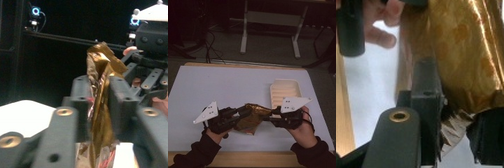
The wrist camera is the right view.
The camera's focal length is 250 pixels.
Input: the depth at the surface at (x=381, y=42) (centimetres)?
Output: 27.1
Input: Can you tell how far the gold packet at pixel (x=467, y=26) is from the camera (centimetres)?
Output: 7.9
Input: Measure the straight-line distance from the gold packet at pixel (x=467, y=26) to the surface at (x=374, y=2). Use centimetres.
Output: 15.9
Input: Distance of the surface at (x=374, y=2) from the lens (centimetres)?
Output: 21.8
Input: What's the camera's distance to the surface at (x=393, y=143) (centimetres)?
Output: 6.4
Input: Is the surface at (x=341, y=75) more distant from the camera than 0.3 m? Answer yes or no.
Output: yes
